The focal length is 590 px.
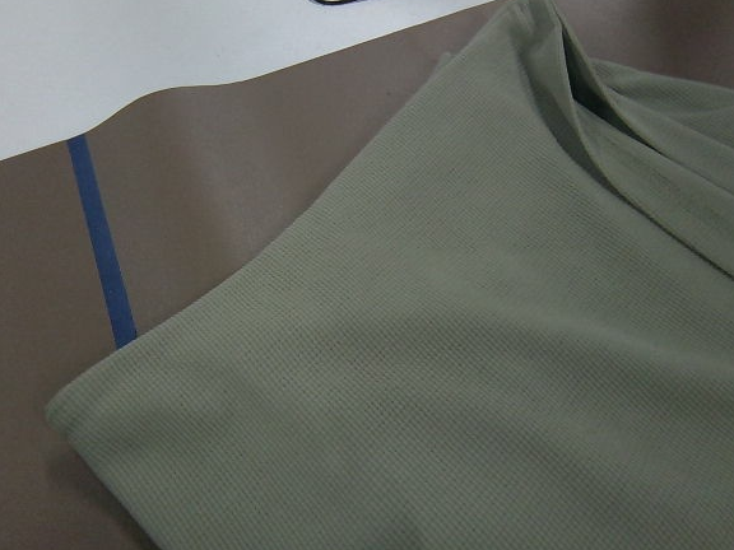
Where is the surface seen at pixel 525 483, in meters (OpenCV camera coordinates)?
(0.061, 0.080, 0.229)

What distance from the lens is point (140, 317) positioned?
271mm

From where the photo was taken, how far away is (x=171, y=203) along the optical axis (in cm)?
30.0

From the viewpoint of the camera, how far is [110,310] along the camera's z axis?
27.3 centimetres

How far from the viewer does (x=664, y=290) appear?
26.7 centimetres

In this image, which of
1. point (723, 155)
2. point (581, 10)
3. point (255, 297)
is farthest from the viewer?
point (581, 10)

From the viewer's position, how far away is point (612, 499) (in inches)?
8.85

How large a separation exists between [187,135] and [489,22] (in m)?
0.186

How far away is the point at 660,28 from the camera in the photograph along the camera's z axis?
1.153 feet

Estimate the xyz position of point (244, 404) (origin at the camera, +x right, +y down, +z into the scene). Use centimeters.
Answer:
(-5.2, 5.4, 24.9)

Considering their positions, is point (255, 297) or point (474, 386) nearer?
point (474, 386)

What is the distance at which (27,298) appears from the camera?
0.276 meters

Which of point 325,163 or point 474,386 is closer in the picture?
point 474,386

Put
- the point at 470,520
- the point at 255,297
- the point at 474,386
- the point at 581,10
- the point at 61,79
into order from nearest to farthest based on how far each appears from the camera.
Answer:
the point at 470,520 < the point at 474,386 < the point at 255,297 < the point at 581,10 < the point at 61,79

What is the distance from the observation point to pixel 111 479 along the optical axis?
0.771 ft

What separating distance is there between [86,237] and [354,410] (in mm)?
160

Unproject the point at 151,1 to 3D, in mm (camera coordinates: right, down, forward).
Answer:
(-198, -251, 541)

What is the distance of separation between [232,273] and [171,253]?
0.107 feet

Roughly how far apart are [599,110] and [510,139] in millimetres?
54

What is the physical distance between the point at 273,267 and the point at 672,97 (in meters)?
0.236

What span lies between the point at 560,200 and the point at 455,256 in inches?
2.45

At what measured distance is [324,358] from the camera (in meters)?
0.257

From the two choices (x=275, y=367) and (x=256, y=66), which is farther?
(x=256, y=66)
